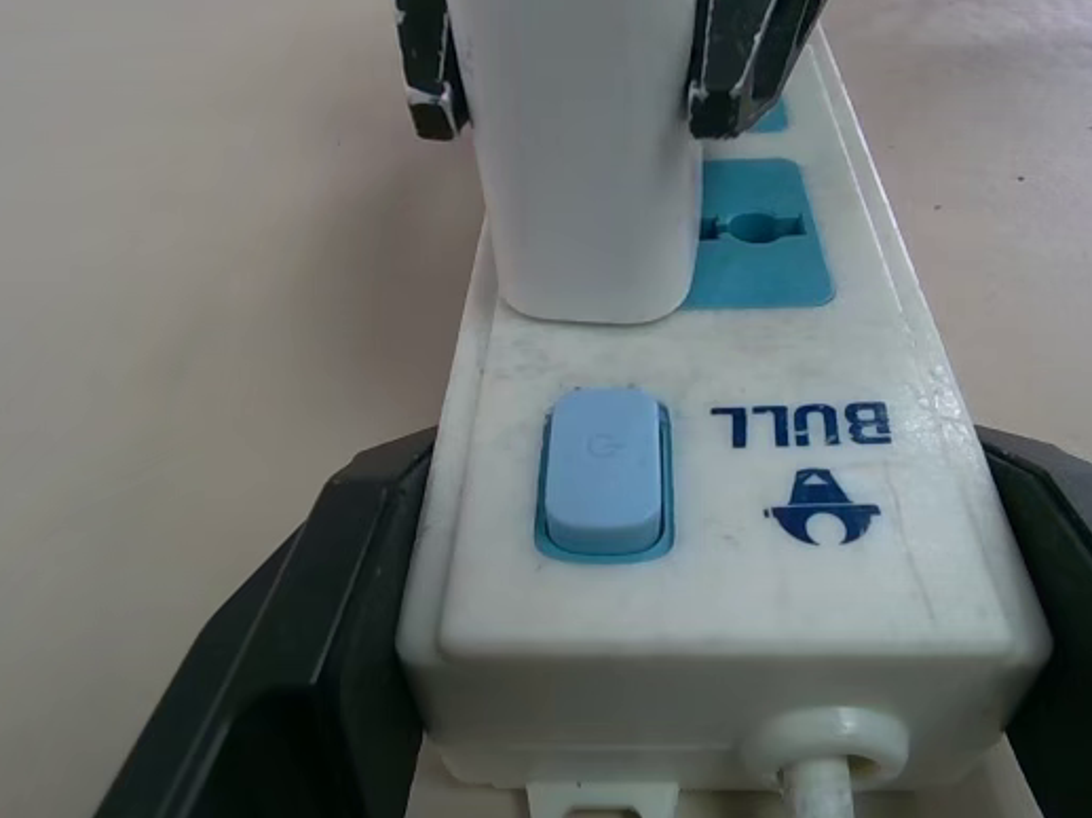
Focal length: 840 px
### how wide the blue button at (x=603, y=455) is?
Roughly 1.1 centimeters.

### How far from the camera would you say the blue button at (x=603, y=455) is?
Roughly 8.1 centimeters.

